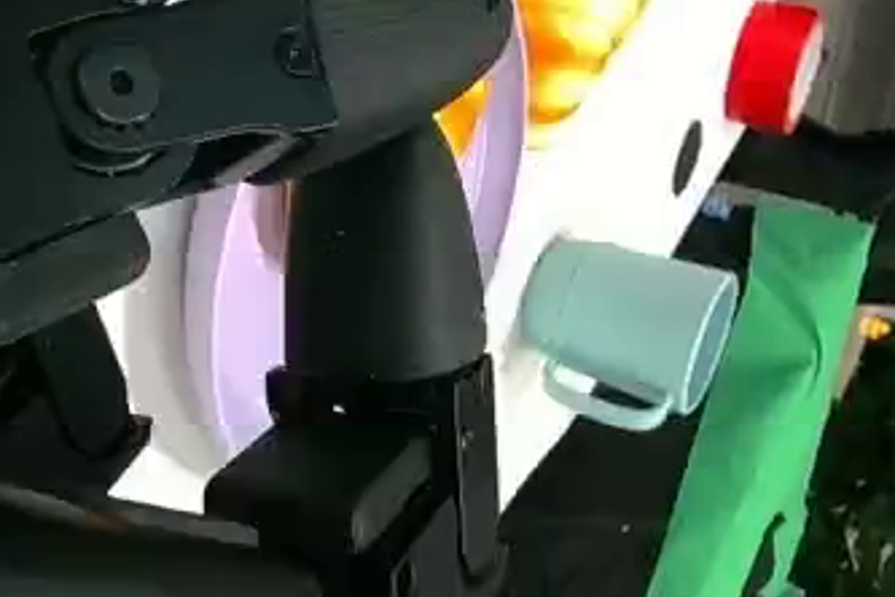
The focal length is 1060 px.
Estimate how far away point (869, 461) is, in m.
4.049
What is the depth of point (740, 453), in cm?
101.7
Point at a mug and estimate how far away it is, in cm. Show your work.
Position in the image: (632, 324)
Endpoints: (522, 316), (719, 359)
Size in the image = √((719 − 522)² + (359 − 316)²) = 202 px
Physical size ≈ 10.9 cm
Distance = focal length × physical size ÷ size in the image = 1060 × 10.9 ÷ 202 = 57.2 cm
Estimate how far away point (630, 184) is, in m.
0.674
